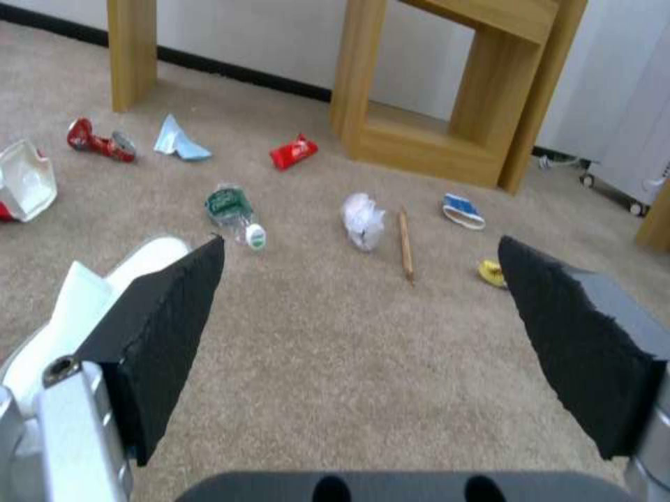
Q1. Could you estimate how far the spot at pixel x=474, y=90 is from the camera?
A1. 136.9 cm

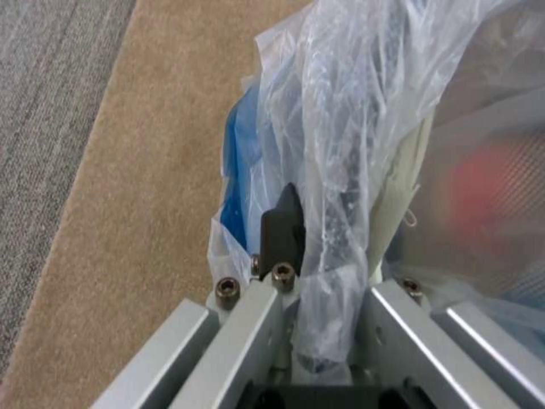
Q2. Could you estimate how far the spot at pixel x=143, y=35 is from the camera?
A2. 48.3 cm

